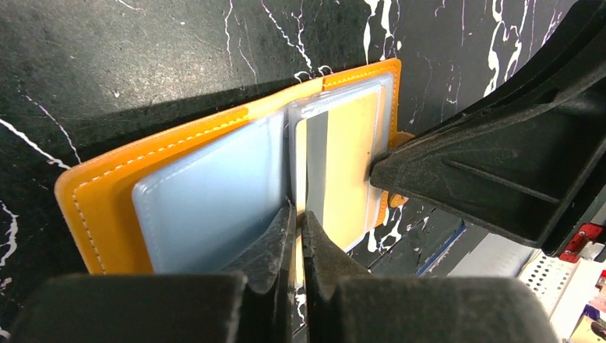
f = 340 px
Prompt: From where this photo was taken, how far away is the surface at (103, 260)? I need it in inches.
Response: 3.7 inches

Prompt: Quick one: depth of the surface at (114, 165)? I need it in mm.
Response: 91 millimetres

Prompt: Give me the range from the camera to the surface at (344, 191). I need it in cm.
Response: 16.8 centimetres

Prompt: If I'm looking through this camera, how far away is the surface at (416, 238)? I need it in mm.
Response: 280 millimetres

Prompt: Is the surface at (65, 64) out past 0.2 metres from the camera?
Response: Nope

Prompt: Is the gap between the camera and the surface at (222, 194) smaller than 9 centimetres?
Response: Nope

